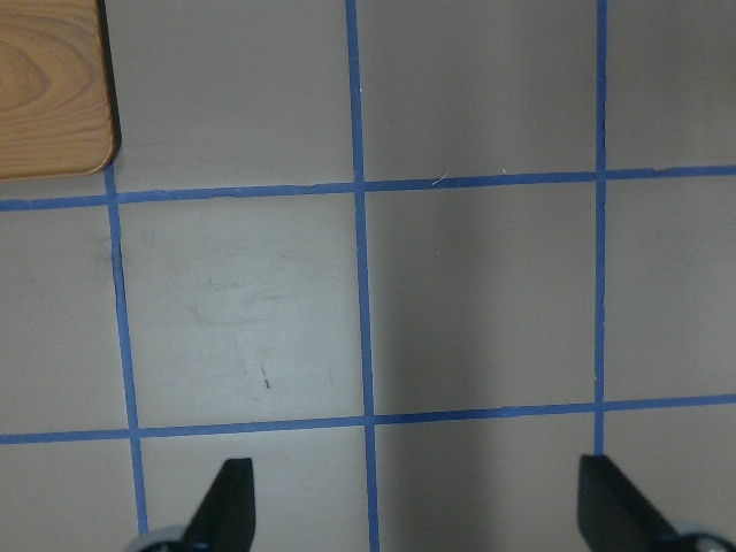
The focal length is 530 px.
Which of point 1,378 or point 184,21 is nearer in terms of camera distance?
point 184,21

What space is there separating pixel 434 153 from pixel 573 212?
0.499 ft

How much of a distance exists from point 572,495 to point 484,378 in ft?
0.53

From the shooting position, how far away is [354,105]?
515mm

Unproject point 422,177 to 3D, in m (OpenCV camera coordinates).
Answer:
(0.049, -0.096, 0.525)

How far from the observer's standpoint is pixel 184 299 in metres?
0.53

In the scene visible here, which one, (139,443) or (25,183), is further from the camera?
(139,443)

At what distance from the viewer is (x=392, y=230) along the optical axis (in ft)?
1.74

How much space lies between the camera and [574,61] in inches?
20.35

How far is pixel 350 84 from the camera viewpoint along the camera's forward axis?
1.683ft

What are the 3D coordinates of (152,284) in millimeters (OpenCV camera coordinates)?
(-219, 10, 529)

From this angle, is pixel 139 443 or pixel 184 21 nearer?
pixel 184 21

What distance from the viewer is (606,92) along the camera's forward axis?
521 mm

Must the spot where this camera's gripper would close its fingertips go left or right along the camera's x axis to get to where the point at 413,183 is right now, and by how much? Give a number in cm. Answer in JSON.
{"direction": "right", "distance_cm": 2.8}

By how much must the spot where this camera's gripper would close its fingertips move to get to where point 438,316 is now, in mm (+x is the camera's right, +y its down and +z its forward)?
(55, -16, 381)

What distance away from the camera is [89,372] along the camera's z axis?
0.54 metres

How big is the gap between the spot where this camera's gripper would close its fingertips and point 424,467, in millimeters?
426

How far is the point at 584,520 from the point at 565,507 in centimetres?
48.8

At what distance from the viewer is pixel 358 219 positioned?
0.53 meters

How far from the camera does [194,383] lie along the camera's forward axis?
0.54m

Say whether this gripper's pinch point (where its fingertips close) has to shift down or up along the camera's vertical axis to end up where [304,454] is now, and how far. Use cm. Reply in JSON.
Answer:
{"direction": "down", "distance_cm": 12.9}

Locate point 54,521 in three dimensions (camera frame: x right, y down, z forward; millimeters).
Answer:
(-333, 258, 554)

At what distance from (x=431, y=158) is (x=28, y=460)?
51.5 cm

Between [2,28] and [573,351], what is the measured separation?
0.64 m
